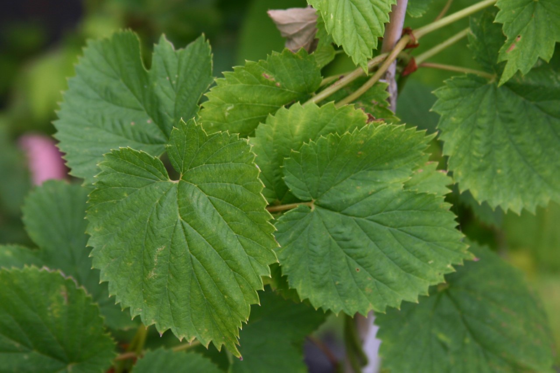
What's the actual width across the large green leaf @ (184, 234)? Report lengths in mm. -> 90 millimeters
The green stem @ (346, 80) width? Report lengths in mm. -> 4 millimeters
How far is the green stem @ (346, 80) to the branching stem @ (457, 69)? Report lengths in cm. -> 6.6 centimeters
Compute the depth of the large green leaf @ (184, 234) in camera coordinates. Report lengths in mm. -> 291 millimeters
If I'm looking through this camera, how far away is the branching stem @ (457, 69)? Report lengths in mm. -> 347 millimeters
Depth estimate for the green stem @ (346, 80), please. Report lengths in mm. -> 316 millimeters
